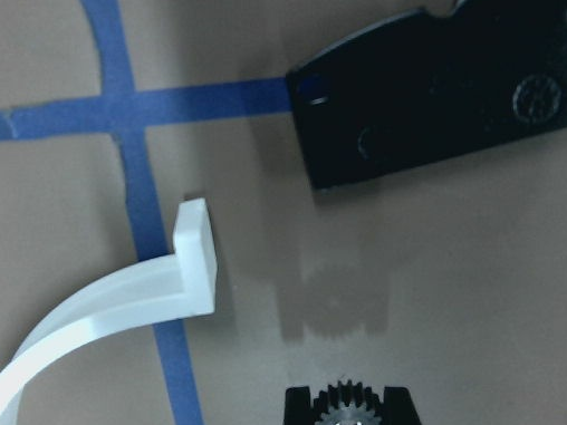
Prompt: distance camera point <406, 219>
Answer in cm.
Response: 16.3 cm

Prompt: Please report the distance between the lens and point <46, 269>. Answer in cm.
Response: 16.4 cm

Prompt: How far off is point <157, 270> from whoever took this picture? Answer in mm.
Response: 156 mm

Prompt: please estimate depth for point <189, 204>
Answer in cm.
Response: 15.1 cm

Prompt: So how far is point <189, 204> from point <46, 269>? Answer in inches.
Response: 2.1 in

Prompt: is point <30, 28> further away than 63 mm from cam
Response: Yep

